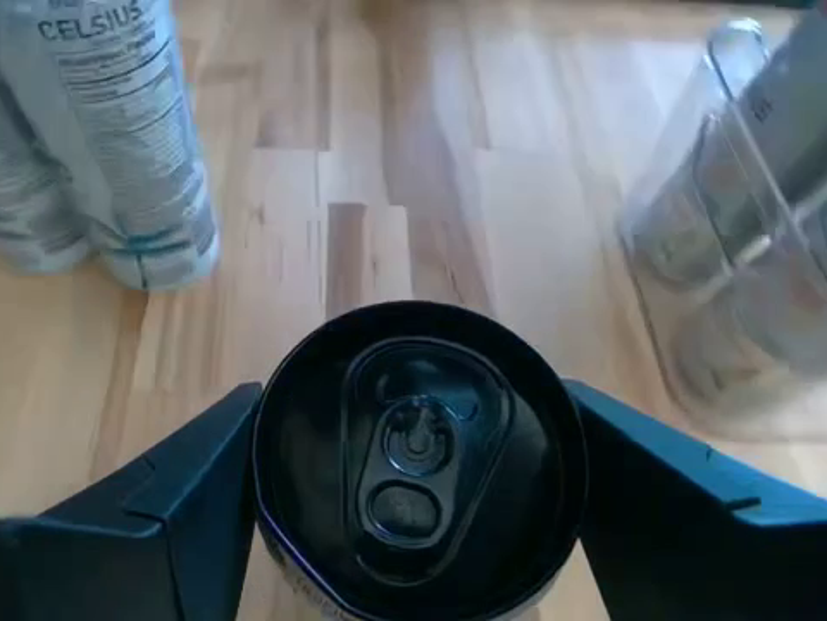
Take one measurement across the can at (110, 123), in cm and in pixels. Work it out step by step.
Physical size ~ 5.1 cm
Edges: (56, 154), (184, 83)
Size in pixels = sqrt((184 - 56)**2 + (154 - 83)**2) = 146 px
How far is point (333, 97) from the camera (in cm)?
35.8
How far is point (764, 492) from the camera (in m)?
0.06
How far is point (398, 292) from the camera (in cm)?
28.9
